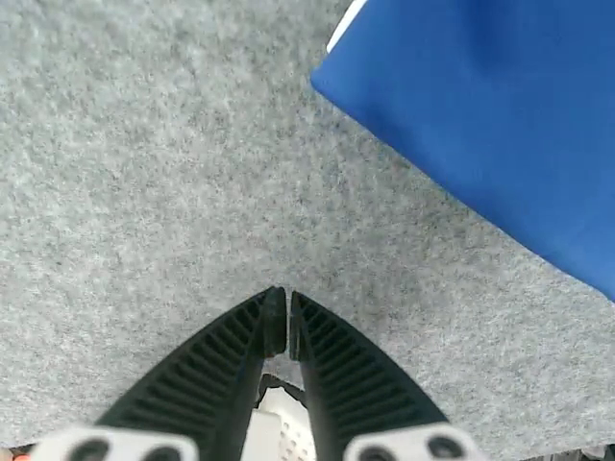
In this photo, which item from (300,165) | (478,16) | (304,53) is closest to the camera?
(478,16)

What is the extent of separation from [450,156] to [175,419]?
0.116m

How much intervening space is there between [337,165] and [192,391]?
0.125 meters

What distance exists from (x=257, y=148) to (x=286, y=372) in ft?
0.455

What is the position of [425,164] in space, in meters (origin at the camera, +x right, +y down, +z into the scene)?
(0.038, -0.023, 0.153)

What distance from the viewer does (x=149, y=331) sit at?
0.247 metres

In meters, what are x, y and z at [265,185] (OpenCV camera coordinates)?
(-0.024, -0.021, 0.198)

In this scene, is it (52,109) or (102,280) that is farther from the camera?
(102,280)

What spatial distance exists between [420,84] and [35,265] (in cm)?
21.0

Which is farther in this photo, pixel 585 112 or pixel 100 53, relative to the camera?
pixel 100 53

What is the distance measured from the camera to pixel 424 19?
0.136 metres

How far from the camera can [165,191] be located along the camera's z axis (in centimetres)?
20.2

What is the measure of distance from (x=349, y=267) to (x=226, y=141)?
0.085 metres

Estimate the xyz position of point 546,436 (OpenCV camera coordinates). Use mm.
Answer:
(144, 129, 273)

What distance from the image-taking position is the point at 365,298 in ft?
0.746

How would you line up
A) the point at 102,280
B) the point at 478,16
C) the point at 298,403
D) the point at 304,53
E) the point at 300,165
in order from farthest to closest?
the point at 298,403
the point at 102,280
the point at 300,165
the point at 304,53
the point at 478,16

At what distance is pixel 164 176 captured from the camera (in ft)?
0.649

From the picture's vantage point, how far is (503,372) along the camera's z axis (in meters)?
0.248

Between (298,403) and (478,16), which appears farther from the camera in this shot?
(298,403)

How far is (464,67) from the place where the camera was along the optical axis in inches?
5.45

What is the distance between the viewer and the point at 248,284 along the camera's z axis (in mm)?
227

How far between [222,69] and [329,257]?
0.099m

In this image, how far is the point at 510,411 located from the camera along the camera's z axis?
26.2 cm
